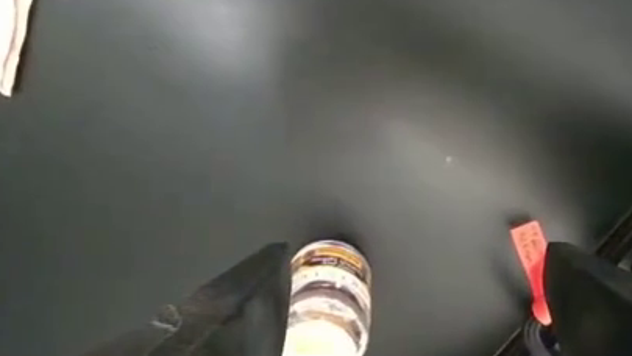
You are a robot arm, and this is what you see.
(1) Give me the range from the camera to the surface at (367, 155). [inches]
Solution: about 9.0 inches
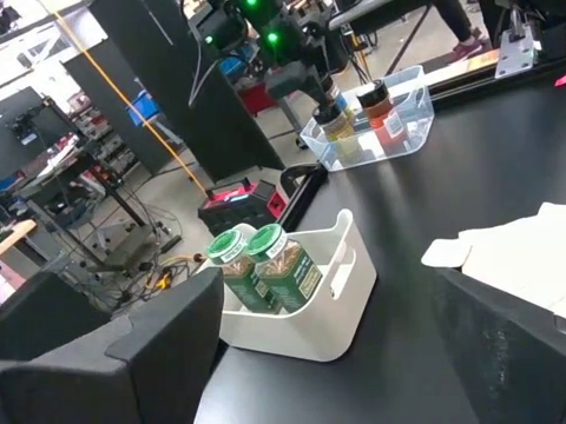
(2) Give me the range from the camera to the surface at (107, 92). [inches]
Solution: about 182.5 inches
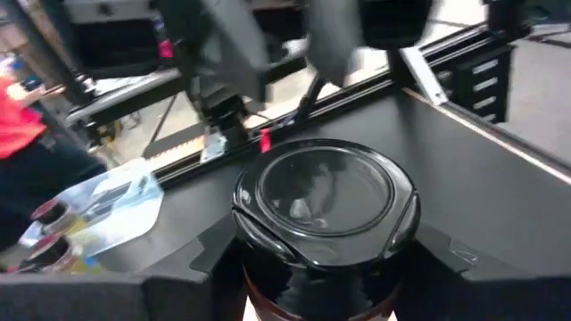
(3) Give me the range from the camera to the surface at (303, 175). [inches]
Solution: about 3.0 inches
